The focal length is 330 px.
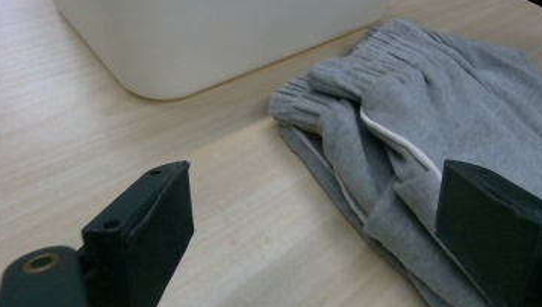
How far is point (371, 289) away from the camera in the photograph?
0.153 m

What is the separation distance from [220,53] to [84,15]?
82 mm

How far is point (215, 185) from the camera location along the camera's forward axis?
181 mm

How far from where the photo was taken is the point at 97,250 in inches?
2.53

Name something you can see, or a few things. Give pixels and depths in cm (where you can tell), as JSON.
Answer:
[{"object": "white bin", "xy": [218, 24], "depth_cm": 18.7}, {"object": "grey shorts", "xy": [453, 147]}]

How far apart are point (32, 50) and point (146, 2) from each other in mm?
132

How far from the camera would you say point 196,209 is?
0.558 ft

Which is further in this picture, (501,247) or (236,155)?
(236,155)

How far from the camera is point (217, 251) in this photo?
0.515ft

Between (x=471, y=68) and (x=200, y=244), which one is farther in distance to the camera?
(x=471, y=68)

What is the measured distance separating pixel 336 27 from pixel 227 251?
0.201 metres

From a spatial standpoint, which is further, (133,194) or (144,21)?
(144,21)

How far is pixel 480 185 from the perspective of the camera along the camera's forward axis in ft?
0.252

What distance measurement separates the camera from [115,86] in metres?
0.222

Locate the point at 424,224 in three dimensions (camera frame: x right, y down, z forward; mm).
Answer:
(68, 31, 140)

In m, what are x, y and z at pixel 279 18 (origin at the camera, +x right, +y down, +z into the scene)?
(0.006, -0.088, 0.215)

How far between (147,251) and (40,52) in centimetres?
23.0

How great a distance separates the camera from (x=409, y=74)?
199 mm
